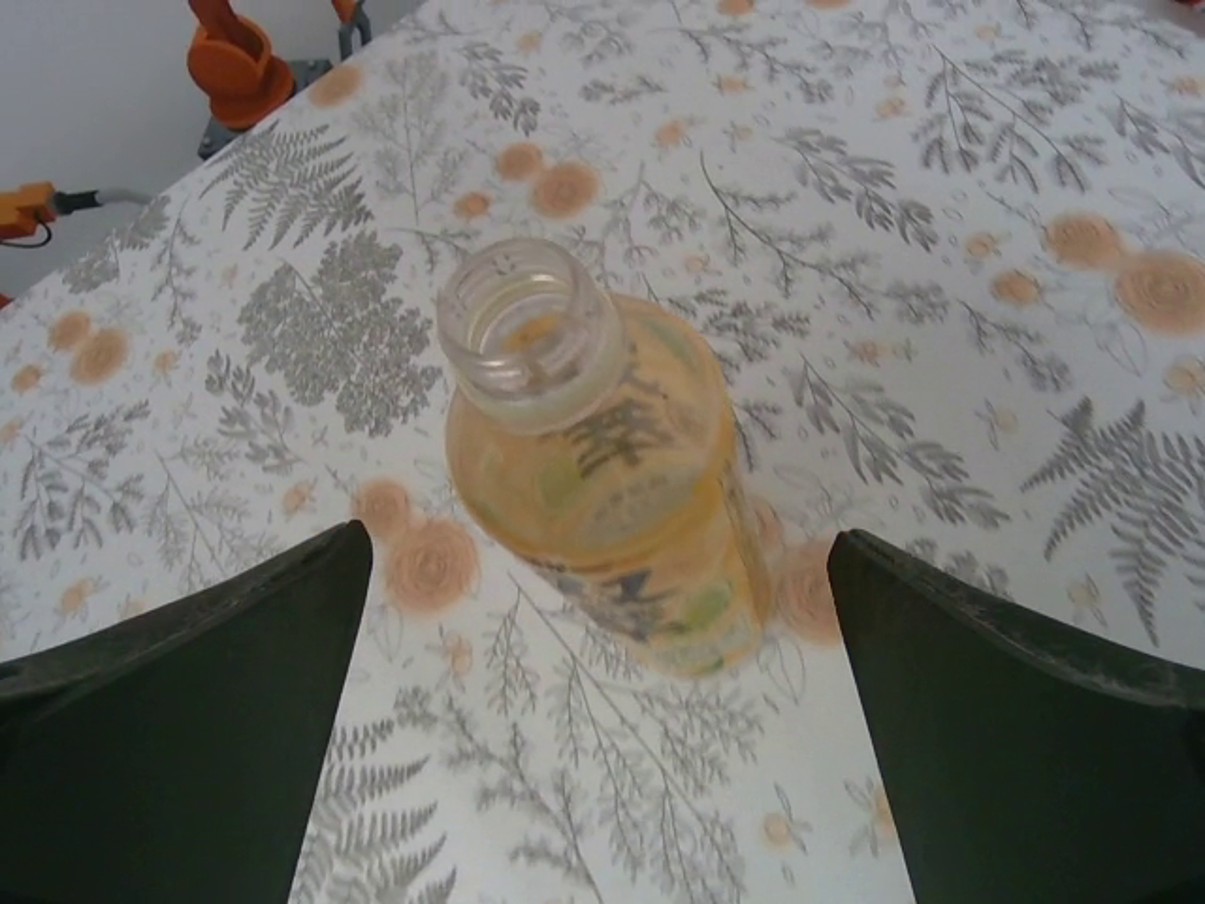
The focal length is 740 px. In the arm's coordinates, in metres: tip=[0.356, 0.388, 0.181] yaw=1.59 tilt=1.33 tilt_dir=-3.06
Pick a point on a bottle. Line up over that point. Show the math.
Bottle: at (603, 490)
Going straight down, the gripper lands at: (597, 544)
Offset right in the image ≈ 0.004 m
Offset up in the image ≈ 0.006 m
Image right, in the arm's axes = (cos(yaw), sin(yaw)) = (cos(1.59), sin(1.59)) = (-0.019, 1.000)
Image up, in the arm's axes = (-sin(yaw), cos(yaw)) = (-1.000, -0.019)
Move = offset right × image right + offset up × image up = 0.004 × (-0.019, 1.000) + 0.006 × (-1.000, -0.019) = (-0.006, 0.004) m
Goal = tip + move = (0.356, 0.388) + (-0.006, 0.004) = (0.350, 0.392) m
Distance to move = √((-0.006)² + 0.004²) = 0.007 m
Lined up to begin with (within 0.02 m)? 0.007 < 0.02, so yes
